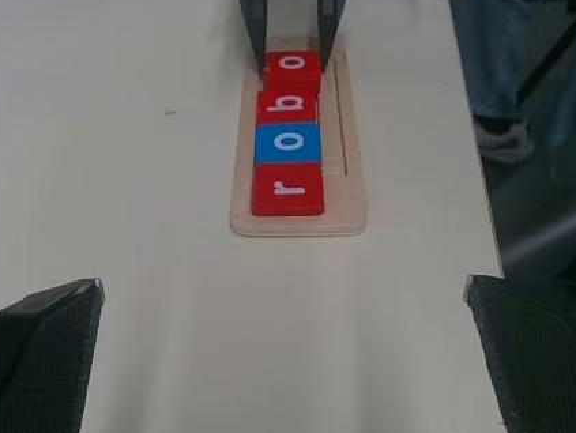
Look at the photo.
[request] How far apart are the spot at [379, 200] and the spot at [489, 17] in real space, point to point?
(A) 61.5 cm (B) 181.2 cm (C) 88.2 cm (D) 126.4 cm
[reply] C
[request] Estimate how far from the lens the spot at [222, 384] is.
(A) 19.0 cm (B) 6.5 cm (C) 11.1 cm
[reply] A
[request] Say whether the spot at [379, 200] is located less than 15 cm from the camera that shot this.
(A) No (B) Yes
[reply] A
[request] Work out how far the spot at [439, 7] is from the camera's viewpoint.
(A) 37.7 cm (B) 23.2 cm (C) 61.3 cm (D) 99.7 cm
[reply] A
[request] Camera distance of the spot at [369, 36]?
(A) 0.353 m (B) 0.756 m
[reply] A
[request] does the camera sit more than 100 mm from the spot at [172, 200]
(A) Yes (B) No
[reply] A
